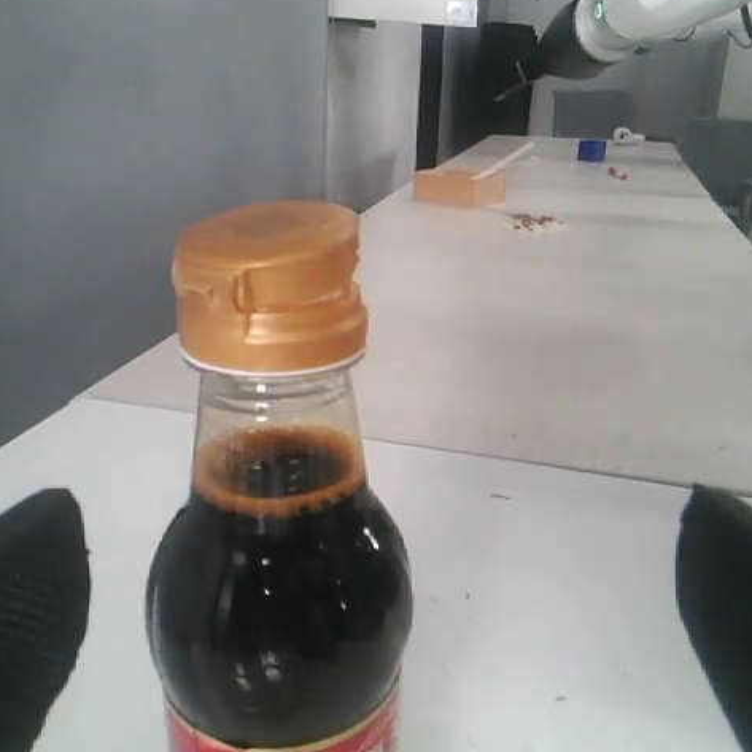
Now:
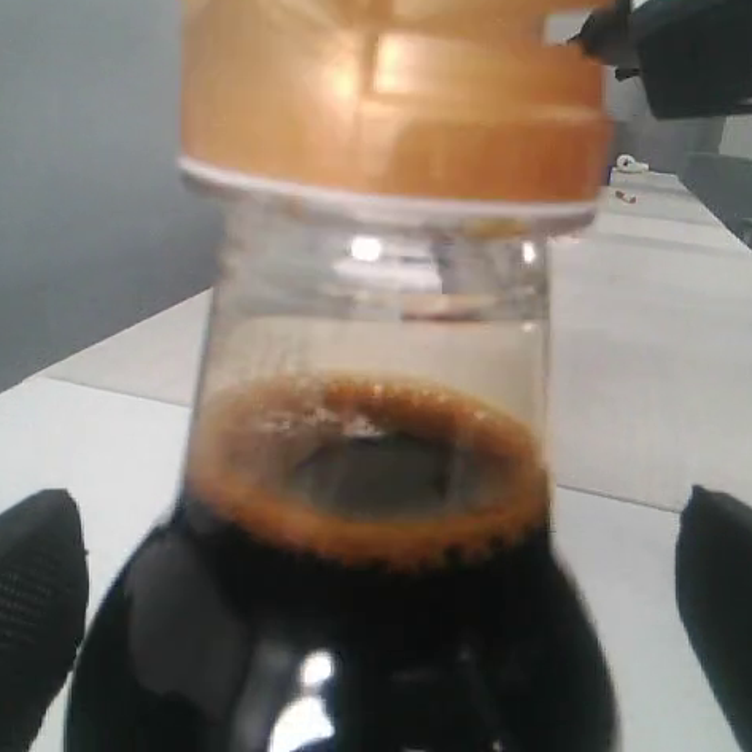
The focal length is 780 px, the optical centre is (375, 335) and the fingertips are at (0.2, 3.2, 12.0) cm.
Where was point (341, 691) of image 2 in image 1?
[269, 571]
